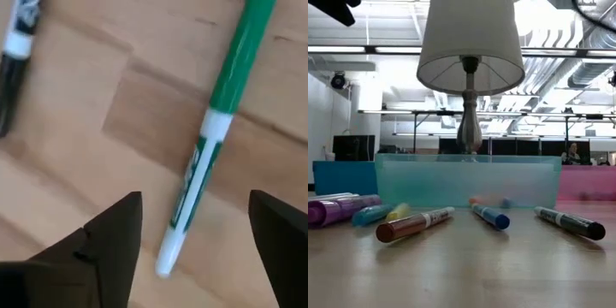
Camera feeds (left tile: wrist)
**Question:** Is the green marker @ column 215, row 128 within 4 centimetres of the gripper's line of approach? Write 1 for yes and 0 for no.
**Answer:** 1

